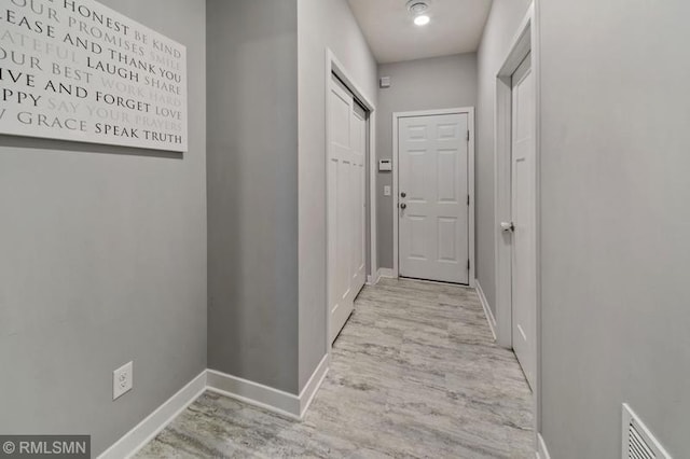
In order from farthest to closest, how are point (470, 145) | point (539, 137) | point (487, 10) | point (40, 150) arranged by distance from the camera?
1. point (470, 145)
2. point (487, 10)
3. point (539, 137)
4. point (40, 150)

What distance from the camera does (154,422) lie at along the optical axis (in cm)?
155

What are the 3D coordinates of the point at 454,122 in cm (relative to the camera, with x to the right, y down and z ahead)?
(129, -126, 373)

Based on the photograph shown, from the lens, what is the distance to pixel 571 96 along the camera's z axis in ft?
3.53

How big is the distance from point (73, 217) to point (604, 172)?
5.93ft

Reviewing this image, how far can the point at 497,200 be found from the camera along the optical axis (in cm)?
237

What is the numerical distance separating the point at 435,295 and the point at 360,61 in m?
2.52

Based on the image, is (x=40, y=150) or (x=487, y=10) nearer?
(x=40, y=150)

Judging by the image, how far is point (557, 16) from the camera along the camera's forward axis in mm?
1171

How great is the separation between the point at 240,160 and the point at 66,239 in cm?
85

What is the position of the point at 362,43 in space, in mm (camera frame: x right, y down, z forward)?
(176, -1838, 3131)

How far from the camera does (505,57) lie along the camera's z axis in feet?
6.72

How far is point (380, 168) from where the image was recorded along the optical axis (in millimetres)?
4043

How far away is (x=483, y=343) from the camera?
95.7 inches

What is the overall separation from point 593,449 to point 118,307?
1824 mm

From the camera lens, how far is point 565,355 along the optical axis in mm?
1155

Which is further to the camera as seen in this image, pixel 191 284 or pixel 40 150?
pixel 191 284

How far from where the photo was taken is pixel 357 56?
9.59ft

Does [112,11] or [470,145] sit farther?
[470,145]

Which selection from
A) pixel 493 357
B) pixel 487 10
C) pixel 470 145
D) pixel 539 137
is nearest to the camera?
pixel 539 137

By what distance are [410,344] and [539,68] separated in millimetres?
1925

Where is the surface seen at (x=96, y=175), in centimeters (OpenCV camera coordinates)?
(-102, -22, 129)

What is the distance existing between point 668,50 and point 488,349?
2.15 m
